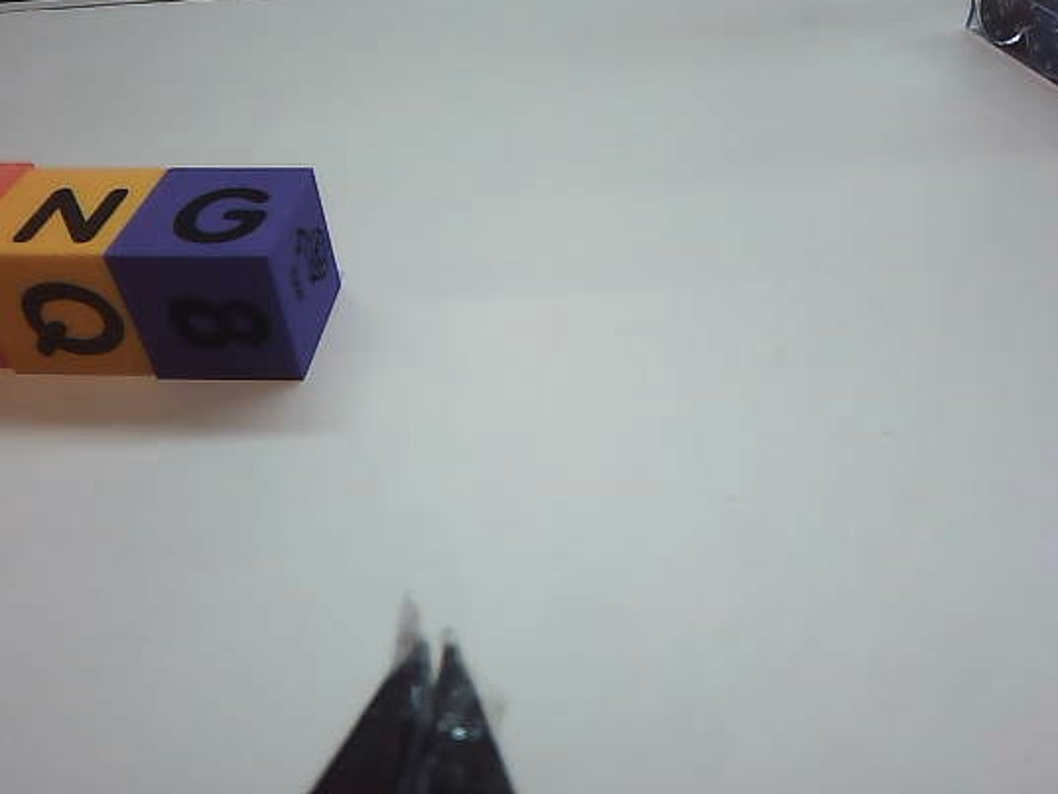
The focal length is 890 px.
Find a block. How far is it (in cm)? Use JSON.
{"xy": [225, 270], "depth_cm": 26.7}
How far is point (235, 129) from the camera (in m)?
0.438
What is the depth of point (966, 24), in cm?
47.5
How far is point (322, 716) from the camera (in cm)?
20.8
